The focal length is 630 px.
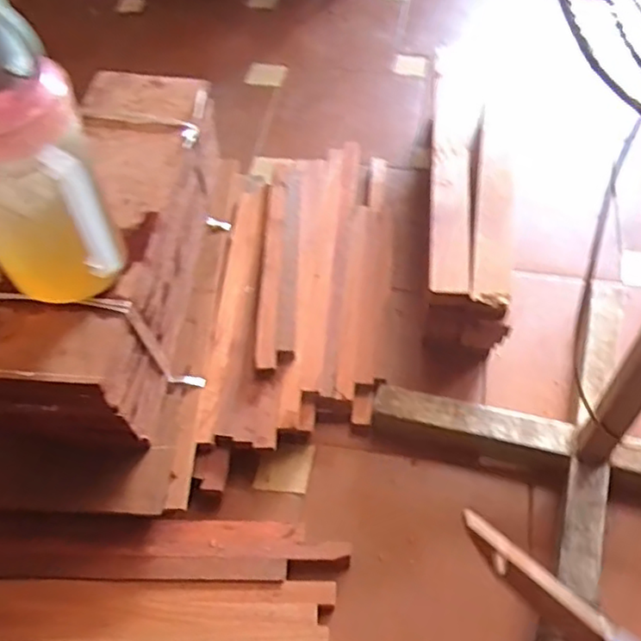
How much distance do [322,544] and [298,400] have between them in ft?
0.66

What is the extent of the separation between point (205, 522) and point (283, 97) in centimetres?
93.6

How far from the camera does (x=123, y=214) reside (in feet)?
2.66

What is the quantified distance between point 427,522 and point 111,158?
63.8cm

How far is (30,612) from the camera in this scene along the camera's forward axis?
2.389ft

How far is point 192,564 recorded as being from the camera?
749mm

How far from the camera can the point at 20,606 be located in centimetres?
73.0

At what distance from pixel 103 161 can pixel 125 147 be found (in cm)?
4.0

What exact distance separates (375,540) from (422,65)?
3.441 feet

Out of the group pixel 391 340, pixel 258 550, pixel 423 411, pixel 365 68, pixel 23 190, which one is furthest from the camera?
pixel 365 68

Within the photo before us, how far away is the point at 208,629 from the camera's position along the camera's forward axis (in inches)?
27.70

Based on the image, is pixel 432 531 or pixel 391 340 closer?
pixel 432 531

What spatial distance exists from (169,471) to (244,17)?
1.19 metres

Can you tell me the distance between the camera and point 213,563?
748 mm

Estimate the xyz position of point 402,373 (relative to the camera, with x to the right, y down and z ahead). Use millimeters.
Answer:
(127, 84, 946)

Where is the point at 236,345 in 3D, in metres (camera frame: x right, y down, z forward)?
(-0.116, 0.042, 0.913)

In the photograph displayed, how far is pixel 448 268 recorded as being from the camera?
0.86 m

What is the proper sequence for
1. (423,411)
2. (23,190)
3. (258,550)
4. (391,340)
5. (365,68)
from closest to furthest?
(23,190) < (258,550) < (423,411) < (391,340) < (365,68)

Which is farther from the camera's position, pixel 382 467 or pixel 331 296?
pixel 331 296

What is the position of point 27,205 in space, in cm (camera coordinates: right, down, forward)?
(-27.1, -10.2, 63.9)

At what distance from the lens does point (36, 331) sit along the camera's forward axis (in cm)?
70.0

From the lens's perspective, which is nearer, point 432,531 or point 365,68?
point 432,531

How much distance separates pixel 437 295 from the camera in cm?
83.7
